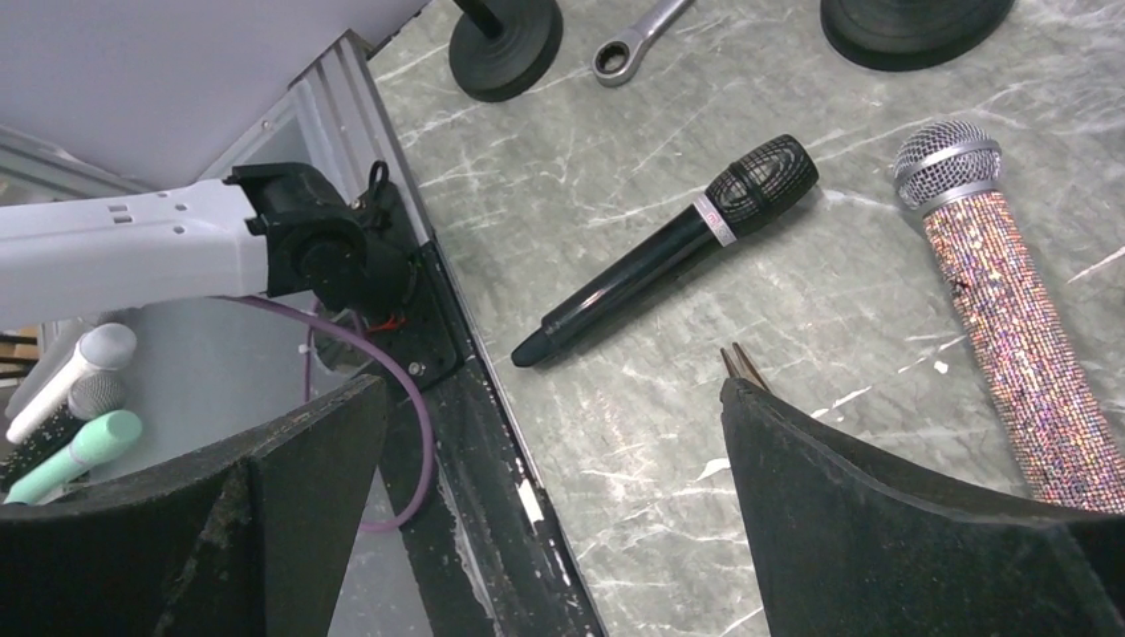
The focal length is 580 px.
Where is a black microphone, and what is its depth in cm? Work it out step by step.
Pixel: (767, 179)
Opposite edges: (512, 359), (806, 154)
Span in the image = √((806 - 512)² + (359 - 154)²) = 358 px
Physical span ≈ 23.4 cm
Distance from the camera = focal length × physical span / span in the image = 580 × 23.4 / 358 = 37.9 cm
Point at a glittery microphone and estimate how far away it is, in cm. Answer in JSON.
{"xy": [947, 165], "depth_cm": 29.5}
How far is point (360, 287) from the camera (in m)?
0.425
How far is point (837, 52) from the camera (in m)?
0.382
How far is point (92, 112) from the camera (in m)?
0.560
